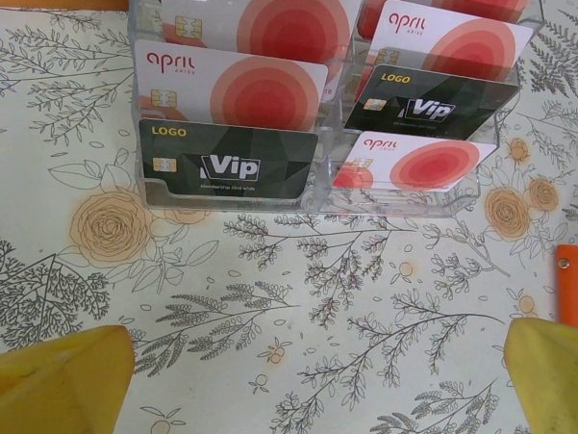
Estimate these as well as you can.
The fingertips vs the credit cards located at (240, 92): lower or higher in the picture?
In the picture, the fingertips appear lower than the credit cards located at (240, 92).
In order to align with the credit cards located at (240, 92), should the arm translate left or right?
Relative to the end effector, the credit cards located at (240, 92) falls on the left.
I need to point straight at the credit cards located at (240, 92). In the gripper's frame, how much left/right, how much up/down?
To line the gripper up with the credit cards located at (240, 92) in its own frame, it should move 3.6 cm to the left and 4.1 cm up.
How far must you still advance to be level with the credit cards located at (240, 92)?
The credit cards located at (240, 92) lies ahead of the gripper tips, along the gripper axis, by 11.4 cm.
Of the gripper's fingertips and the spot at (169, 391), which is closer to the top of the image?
The gripper's fingertips are closer to the top edge than the spot at (169, 391).
